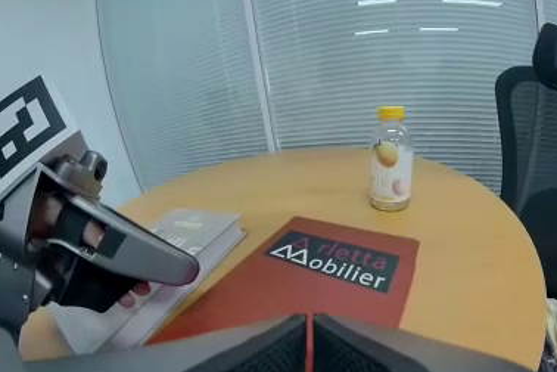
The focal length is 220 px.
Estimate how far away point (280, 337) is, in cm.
8.2
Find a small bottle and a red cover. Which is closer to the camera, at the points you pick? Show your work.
Small bottle: at (391, 146), depth ≈ 31.2 cm
Red cover: at (313, 267), depth ≈ 21.4 cm
Compare the depths: 21.4 < 31.2
Closer: red cover
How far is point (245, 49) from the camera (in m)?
0.786
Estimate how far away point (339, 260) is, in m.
0.218
